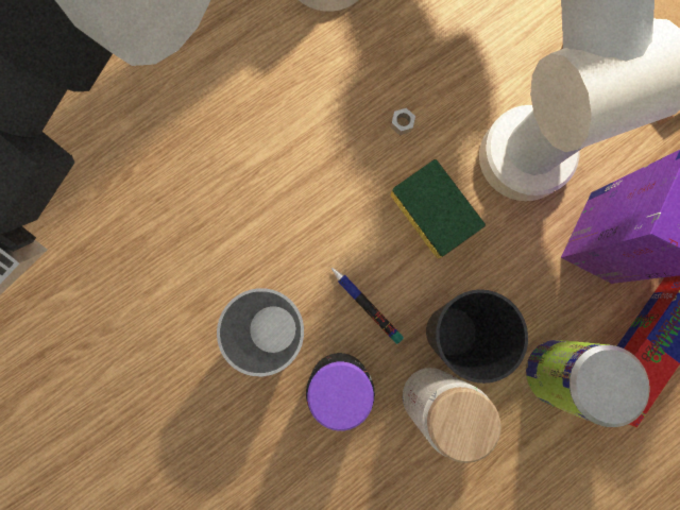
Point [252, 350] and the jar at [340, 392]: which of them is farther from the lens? Point [252, 350], I'd say.
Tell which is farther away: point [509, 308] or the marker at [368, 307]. The marker at [368, 307] is deeper.
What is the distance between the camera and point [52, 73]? Looks like 0.26 m.
